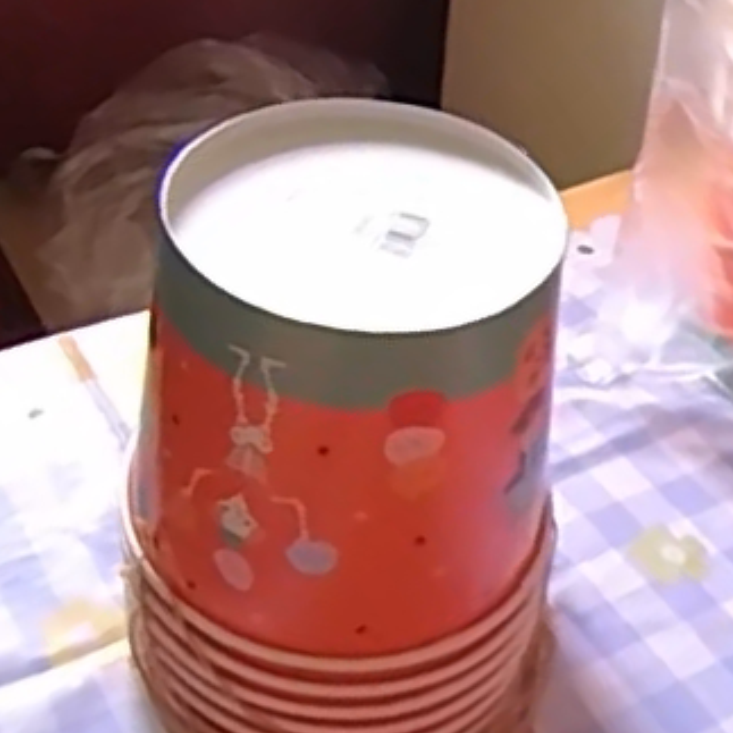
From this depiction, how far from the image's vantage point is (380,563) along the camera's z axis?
1.412 feet

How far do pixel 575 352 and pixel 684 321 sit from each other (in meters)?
0.058

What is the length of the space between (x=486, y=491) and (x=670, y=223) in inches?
10.52

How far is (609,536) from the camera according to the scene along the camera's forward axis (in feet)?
1.953

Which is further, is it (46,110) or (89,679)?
(46,110)

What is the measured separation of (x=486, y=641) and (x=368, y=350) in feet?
0.502

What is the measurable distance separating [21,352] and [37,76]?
0.458 metres

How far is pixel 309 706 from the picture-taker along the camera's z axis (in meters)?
0.469

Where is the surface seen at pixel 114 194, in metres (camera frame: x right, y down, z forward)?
(-0.190, -0.129, 0.960)

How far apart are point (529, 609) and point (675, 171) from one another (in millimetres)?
240

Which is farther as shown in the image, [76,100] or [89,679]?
[76,100]

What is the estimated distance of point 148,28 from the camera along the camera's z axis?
3.389 ft

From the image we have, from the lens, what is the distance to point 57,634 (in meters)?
0.524

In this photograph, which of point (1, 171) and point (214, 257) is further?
point (1, 171)

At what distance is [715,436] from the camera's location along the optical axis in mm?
650

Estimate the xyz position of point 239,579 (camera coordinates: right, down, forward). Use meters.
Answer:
(-0.043, 0.071, 0.440)

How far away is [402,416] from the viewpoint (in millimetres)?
396

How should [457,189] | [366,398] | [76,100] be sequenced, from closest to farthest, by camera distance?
[366,398]
[457,189]
[76,100]

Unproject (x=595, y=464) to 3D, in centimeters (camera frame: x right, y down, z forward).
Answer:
(10.6, 4.5, 62.8)

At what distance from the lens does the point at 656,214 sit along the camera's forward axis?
651mm

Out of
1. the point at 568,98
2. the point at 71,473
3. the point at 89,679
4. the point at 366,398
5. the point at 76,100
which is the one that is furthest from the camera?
the point at 568,98

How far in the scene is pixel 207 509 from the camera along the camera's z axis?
434mm

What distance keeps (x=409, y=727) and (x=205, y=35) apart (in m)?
0.723
